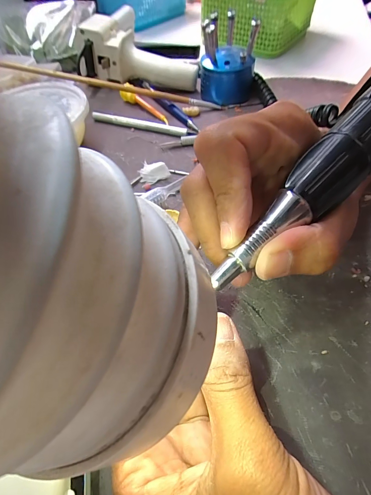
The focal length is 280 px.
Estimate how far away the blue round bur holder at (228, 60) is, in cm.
31.4
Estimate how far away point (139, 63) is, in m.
0.321
